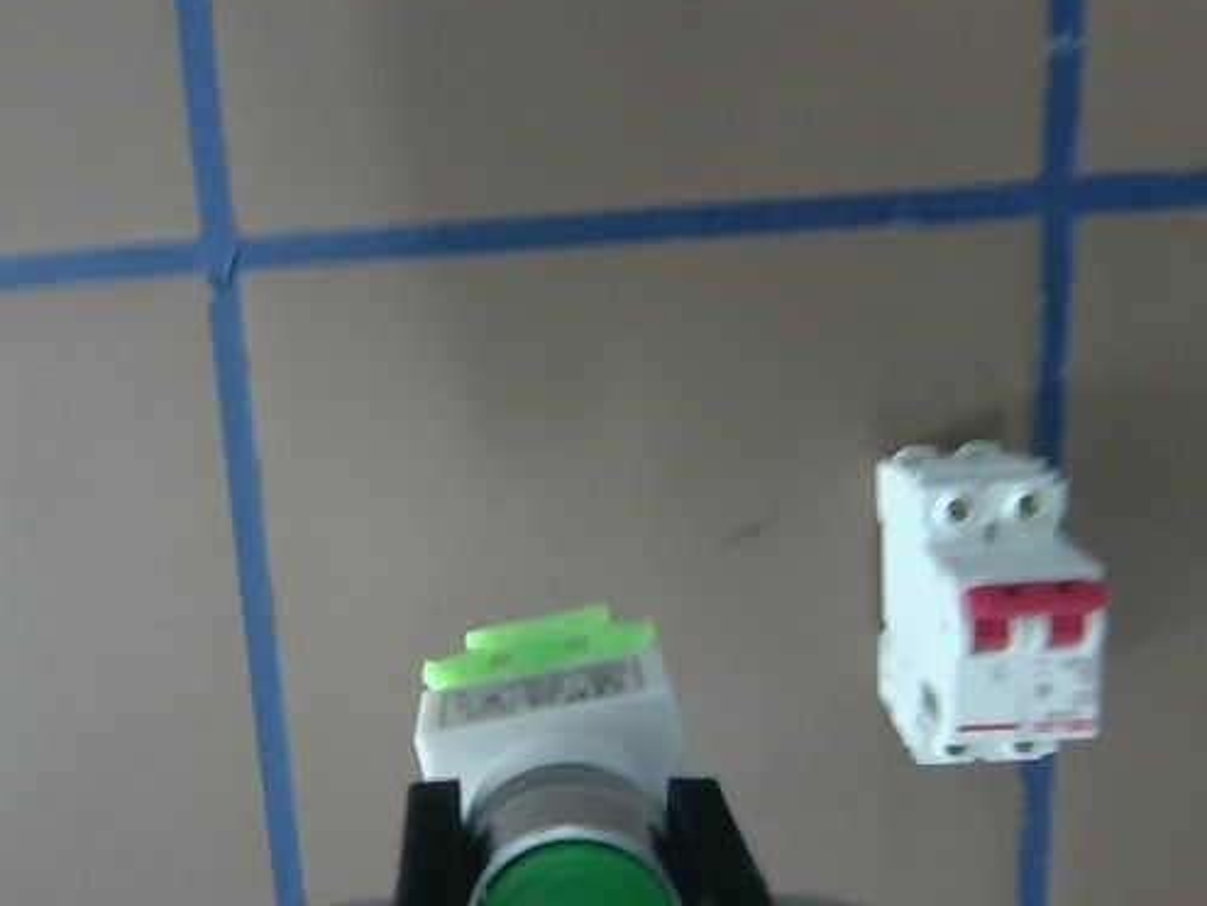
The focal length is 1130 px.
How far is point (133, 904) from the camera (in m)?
0.380
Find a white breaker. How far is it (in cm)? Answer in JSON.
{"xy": [995, 604], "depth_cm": 27.5}
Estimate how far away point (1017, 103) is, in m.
0.310
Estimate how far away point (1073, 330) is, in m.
0.321
